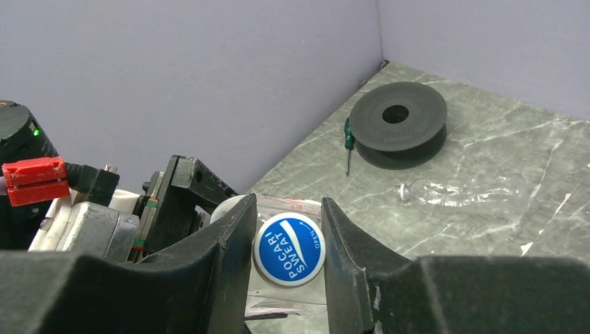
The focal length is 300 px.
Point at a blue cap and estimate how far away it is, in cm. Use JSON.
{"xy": [289, 243], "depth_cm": 12.0}
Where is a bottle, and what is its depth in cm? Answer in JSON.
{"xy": [495, 195], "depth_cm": 53.2}
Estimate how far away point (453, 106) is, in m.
0.678
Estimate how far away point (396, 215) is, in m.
0.574
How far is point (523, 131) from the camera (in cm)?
58.4
